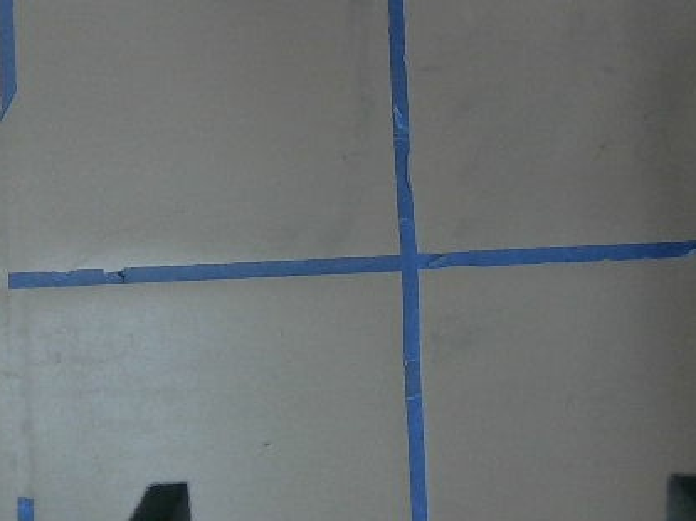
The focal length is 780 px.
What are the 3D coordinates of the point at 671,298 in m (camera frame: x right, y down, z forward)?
(0.201, 0.023, 0.484)

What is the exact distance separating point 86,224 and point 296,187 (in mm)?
133

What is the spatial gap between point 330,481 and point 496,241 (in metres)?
0.182

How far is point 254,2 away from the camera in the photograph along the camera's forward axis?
0.478 metres

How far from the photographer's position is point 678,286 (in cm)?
48.3

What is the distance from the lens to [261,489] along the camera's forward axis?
498mm

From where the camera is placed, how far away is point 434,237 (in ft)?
1.592

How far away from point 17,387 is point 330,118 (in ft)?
0.844

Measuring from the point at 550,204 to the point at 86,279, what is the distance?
0.959ft

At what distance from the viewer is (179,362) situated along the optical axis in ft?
1.621

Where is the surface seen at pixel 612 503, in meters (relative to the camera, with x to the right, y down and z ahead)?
(0.165, 0.151, 0.493)

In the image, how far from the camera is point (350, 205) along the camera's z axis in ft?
1.592

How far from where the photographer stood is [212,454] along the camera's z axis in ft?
1.632

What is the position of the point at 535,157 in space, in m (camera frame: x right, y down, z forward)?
(0.116, -0.064, 0.480)

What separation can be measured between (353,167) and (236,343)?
13.2cm

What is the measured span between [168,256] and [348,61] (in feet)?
0.541

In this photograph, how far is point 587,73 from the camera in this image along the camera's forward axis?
47.6cm

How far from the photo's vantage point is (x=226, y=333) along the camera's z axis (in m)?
0.492
